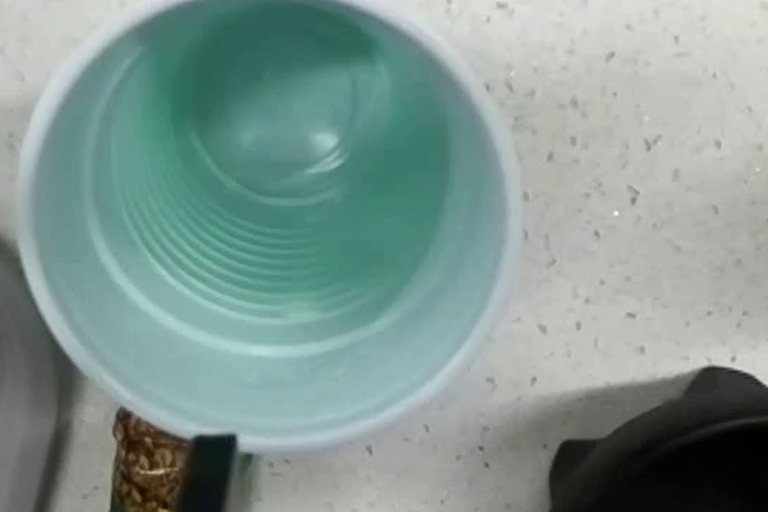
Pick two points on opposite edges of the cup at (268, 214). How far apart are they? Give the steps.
Actual size ~ 9.2 cm
Endpoints: (16, 214), (518, 214)
Apparent size = 518 - 16 = 502 px
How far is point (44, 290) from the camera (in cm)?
19.5
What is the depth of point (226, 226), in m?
0.280
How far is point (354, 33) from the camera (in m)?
0.288
